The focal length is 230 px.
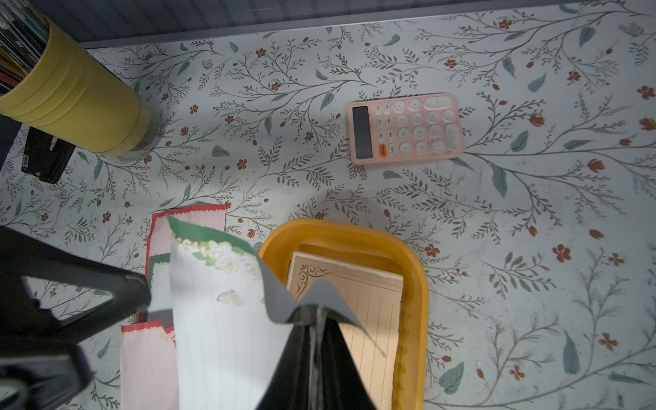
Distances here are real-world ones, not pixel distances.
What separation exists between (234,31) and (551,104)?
1.661 ft

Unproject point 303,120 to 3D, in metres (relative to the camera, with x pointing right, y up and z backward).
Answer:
(-0.024, 0.115, -0.350)

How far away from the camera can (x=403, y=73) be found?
34.1 centimetres

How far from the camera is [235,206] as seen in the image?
333 millimetres

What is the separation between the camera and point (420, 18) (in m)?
0.361

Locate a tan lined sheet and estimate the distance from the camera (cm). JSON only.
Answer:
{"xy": [369, 301], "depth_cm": 25.6}

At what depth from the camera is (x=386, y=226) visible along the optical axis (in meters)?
0.290

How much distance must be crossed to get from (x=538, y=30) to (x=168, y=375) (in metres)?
0.648

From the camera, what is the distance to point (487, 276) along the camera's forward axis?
256 mm

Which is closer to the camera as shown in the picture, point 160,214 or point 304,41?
point 160,214

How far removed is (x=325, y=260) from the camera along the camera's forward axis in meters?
0.279

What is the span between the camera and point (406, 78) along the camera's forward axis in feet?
1.109

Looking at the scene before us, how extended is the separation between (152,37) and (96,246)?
1.279 ft

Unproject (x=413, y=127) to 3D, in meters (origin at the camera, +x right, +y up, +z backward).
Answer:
(0.125, 0.092, -0.303)

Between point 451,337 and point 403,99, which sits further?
point 403,99

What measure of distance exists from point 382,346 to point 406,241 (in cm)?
11.2

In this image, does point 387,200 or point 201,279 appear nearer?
point 201,279

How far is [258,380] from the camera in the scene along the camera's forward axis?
0.363 feet

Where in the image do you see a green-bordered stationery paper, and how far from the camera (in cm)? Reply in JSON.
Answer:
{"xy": [220, 320], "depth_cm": 11.7}

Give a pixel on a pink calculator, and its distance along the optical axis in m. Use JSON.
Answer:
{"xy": [407, 127], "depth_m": 0.304}
